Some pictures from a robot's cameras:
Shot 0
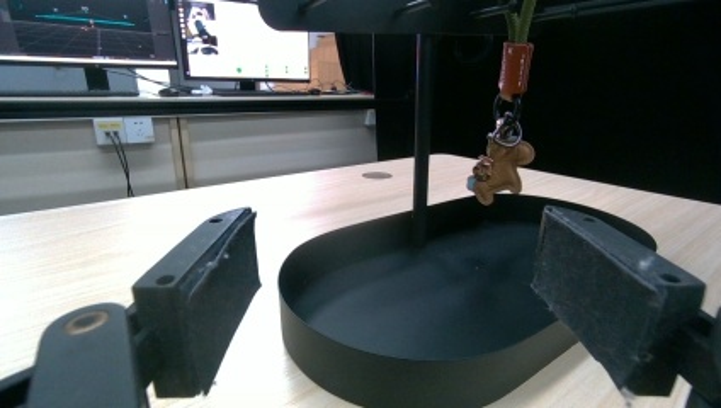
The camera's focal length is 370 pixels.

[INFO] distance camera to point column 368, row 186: 0.524 metres.
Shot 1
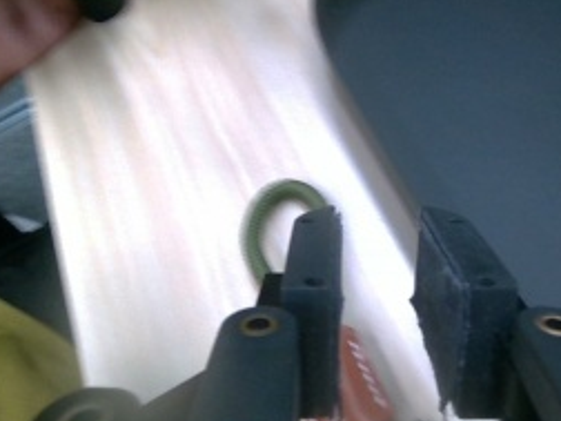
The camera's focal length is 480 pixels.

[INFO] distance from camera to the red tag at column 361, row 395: 0.146 metres.
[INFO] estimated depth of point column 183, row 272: 0.190 metres.
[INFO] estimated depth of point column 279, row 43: 0.235 metres.
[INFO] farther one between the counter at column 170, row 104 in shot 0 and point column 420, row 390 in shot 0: The counter at column 170, row 104 in shot 0.
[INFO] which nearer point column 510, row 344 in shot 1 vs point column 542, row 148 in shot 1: Point column 510, row 344 in shot 1.
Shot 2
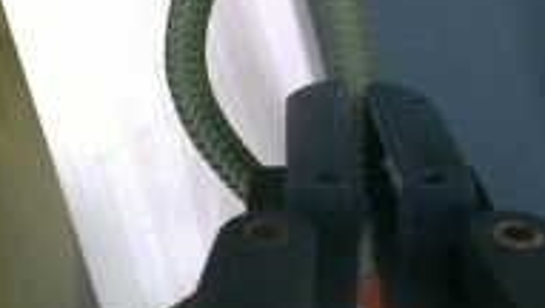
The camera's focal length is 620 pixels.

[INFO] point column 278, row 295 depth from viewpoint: 0.063 metres.
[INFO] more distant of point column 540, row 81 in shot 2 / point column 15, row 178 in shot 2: Point column 15, row 178 in shot 2.
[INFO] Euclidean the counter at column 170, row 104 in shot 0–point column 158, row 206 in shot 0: 0.976 metres.
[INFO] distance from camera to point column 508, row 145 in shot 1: 0.176 metres.
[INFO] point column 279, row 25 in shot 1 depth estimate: 0.241 metres.
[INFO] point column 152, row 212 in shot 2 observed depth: 0.278 metres.
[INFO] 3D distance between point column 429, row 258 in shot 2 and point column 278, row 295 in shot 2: 0.025 metres.
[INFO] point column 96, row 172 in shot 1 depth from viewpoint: 0.227 metres.
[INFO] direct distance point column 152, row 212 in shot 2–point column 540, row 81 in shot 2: 0.174 metres.
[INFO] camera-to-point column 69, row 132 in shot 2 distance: 0.277 metres.
